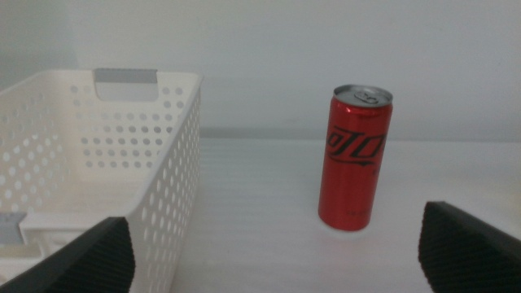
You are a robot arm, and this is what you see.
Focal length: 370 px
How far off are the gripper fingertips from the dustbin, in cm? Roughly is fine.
39
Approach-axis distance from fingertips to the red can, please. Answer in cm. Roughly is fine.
21
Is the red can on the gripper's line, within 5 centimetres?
nope
